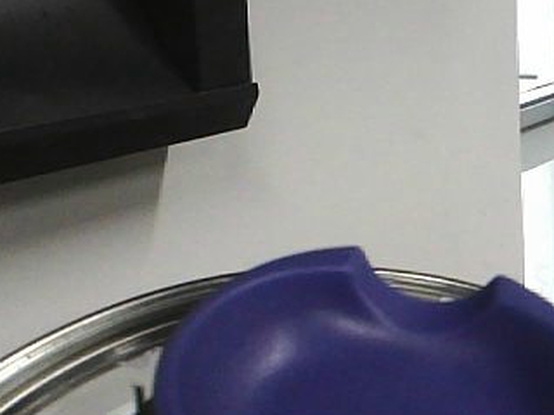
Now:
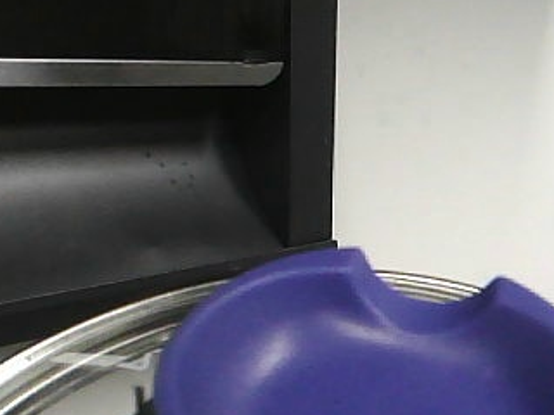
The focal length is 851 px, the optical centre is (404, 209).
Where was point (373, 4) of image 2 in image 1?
out of view
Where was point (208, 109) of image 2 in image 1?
out of view
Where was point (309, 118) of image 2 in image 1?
out of view
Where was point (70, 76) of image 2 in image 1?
out of view
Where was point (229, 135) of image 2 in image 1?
out of view
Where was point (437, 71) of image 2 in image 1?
out of view
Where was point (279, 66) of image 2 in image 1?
out of view
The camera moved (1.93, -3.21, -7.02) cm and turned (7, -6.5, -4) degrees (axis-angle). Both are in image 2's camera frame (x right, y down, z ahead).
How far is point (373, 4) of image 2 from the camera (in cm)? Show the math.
Same point in image 1: out of view, so can't triangulate
Depth by eye ≈ 60.2 cm
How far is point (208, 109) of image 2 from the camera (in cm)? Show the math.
Same point in image 1: out of view, so can't triangulate
Depth by eye ≈ 49.3 cm
